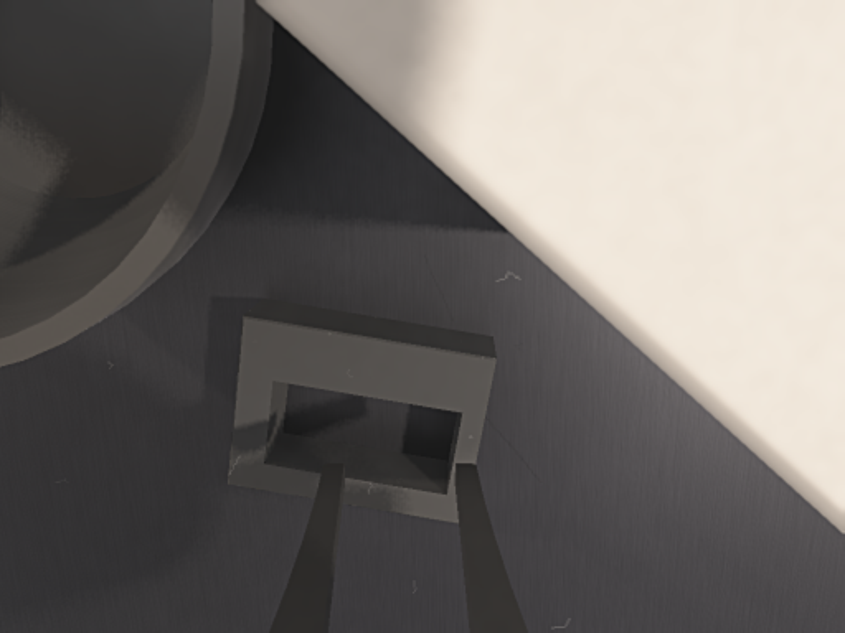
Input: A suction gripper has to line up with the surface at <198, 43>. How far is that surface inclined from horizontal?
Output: 0°.
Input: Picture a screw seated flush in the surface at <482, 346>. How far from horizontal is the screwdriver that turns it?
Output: 0°.
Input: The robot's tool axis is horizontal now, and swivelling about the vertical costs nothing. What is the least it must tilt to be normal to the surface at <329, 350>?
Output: 90°.
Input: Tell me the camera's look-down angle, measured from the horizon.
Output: 74°.
